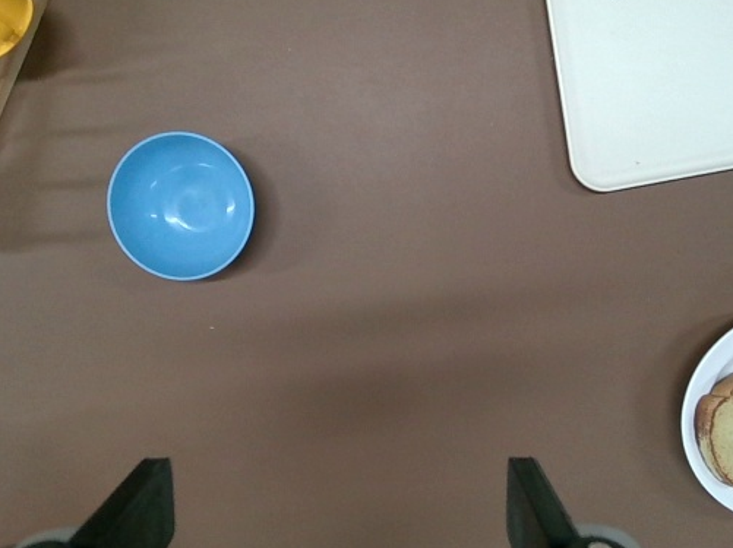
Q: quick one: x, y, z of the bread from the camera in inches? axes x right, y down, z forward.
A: (12.5, 5.7, 20.4)
